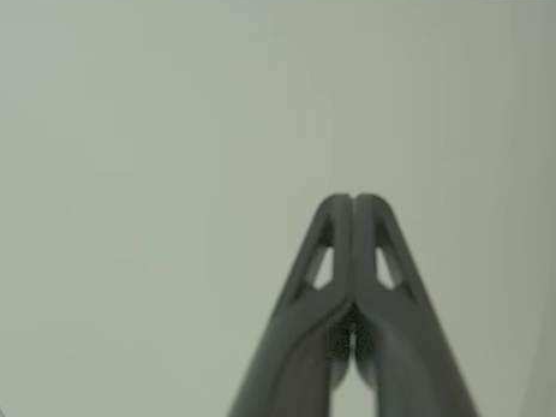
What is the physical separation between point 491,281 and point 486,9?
418 mm

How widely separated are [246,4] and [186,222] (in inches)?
13.35

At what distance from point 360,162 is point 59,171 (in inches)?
16.53

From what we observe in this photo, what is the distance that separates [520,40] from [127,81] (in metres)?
0.48

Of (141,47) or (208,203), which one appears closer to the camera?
(141,47)

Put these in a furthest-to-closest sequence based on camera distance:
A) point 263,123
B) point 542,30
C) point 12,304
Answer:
point 12,304, point 263,123, point 542,30

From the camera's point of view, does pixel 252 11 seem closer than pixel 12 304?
Yes

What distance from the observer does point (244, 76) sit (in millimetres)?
736

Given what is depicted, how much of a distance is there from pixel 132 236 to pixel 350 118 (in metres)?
0.38

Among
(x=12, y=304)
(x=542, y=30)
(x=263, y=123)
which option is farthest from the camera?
(x=12, y=304)

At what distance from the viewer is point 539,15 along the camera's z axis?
0.63 meters

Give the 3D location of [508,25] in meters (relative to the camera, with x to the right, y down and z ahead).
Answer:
(0.265, -0.212, 0.643)

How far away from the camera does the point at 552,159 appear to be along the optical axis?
72.8cm

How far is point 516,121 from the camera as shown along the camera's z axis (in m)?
0.71

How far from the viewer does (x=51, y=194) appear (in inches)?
35.09

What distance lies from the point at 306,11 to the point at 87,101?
314mm

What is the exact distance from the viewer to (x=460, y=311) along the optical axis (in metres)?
0.91

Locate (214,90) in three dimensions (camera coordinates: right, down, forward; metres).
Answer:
(-0.079, -0.150, 0.755)

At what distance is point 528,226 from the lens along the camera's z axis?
31.31 inches

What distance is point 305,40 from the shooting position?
0.70 metres

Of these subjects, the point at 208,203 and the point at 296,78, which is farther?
the point at 208,203

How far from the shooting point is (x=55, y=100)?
31.54 inches

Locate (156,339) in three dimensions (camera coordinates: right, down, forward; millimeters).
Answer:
(-200, 218, 1040)
